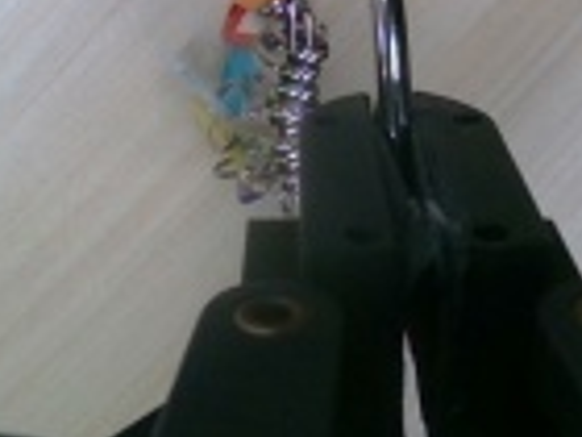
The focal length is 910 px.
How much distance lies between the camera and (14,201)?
279 millimetres

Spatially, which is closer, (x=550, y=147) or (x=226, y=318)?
(x=226, y=318)

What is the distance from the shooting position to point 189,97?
275mm

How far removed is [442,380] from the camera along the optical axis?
85 mm

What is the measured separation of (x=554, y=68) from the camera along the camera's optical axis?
282 mm

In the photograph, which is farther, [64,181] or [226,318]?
[64,181]

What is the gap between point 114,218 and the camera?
11.16 inches

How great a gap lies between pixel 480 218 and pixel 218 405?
33mm

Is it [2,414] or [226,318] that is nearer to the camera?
[226,318]

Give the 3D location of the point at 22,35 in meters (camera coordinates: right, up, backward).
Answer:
(-0.080, 0.055, -0.266)

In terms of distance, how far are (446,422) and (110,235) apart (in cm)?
21.2

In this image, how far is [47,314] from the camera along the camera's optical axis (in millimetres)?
290

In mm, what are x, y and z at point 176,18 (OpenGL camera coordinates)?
(-34, 60, -268)

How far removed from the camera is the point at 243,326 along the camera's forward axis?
0.237 ft

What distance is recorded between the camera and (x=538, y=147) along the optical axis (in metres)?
0.29

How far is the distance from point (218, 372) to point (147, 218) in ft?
0.72

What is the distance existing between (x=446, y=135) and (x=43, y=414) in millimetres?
228

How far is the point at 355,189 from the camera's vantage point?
0.300ft

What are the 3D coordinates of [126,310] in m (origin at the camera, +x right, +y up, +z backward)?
(-0.052, -0.028, -0.292)

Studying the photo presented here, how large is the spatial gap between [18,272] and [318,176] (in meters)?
0.21
